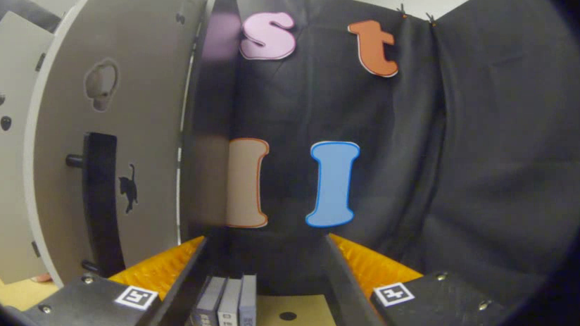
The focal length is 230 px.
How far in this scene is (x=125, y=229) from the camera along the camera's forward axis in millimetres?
179

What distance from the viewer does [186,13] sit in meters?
0.26

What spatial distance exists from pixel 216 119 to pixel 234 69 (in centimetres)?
25.7

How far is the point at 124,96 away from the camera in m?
0.17

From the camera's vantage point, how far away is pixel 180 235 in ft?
1.07

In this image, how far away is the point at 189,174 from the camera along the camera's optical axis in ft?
1.10

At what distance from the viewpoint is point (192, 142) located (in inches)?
13.30

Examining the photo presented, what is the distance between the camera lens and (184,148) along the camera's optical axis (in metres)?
0.33

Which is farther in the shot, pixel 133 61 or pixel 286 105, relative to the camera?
pixel 286 105

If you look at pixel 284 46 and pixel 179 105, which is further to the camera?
pixel 284 46

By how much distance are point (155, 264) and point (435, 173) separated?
898mm

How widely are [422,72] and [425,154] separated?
358mm

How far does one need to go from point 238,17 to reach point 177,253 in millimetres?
758

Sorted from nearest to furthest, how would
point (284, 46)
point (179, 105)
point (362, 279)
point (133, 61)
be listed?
point (362, 279)
point (133, 61)
point (179, 105)
point (284, 46)

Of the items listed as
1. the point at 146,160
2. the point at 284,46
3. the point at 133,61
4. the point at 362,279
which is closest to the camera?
the point at 362,279

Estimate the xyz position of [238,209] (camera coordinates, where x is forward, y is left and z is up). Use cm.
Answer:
(70.3, 16.2, -17.3)

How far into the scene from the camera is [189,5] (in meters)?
0.27

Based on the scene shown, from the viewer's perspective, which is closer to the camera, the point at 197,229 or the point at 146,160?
the point at 146,160

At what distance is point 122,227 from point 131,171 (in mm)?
70

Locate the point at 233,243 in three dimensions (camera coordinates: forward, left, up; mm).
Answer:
(720, 189, -323)

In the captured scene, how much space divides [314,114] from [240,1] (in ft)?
1.95

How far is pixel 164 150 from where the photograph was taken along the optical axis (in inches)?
10.93

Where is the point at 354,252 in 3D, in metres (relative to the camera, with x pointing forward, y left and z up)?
(0.128, -0.041, -0.064)
